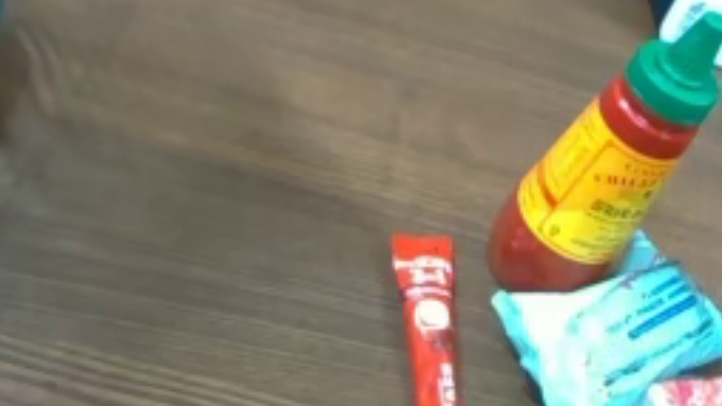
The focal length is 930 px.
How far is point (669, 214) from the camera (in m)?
0.57
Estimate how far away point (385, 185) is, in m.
0.51
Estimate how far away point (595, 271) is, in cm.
45.9
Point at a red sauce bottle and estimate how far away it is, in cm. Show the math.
Location: (581, 200)
Opposite edges: (572, 124), (664, 186)
Apparent span = sqrt((664 - 572)^2 + (186 - 124)^2) = 111 px
Real span ≈ 5.1 cm
Distance = focal length * real span / apparent span = 930 * 5.1 / 111 = 42.7 cm
